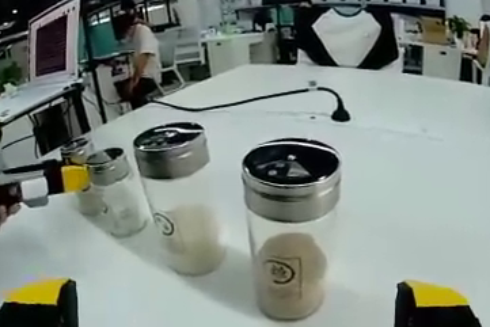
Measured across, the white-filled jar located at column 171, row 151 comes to two inches.
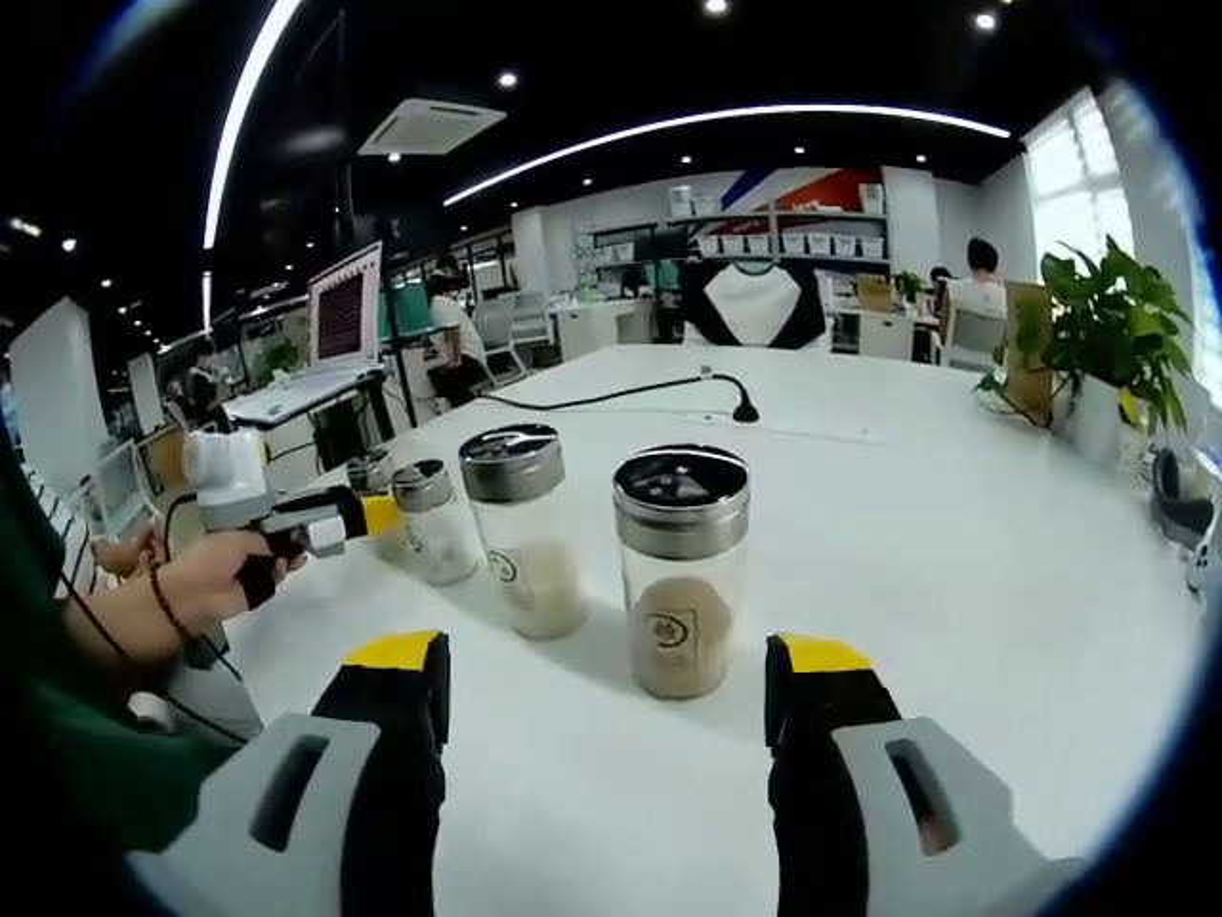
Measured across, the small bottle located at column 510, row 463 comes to two inches.
